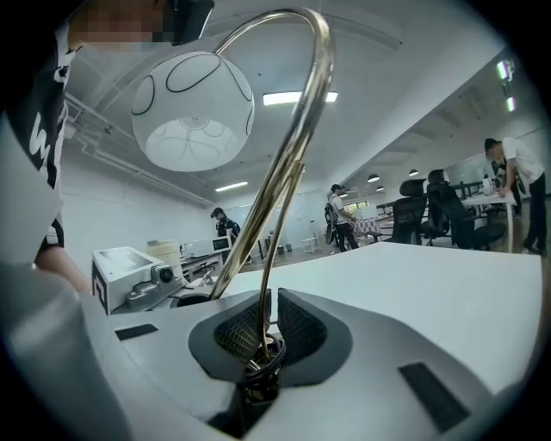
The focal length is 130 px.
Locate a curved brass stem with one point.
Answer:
[292, 146]

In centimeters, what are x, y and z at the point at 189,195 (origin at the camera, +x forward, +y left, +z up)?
(375.8, 282.0, 91.9)

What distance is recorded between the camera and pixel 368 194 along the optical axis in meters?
5.074

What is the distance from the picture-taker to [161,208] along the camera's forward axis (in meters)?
2.914

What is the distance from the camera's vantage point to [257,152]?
3.940 metres

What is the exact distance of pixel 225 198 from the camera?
506.9cm

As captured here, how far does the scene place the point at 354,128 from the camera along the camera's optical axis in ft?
8.669

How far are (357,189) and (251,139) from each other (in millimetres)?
4926

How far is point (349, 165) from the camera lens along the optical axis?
339.9 cm

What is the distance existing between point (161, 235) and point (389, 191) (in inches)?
330.31

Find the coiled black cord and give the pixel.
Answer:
[258,362]

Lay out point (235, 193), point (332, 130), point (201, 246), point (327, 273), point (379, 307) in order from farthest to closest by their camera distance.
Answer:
point (235, 193)
point (332, 130)
point (201, 246)
point (327, 273)
point (379, 307)

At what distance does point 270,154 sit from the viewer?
4.253 metres

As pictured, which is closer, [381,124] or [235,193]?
[381,124]

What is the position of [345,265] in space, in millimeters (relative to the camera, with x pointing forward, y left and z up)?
(417, -245, -150)

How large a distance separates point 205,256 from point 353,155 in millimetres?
4198

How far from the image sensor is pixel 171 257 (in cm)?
27.1

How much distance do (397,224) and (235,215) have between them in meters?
4.851

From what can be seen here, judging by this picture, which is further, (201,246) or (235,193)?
(235,193)
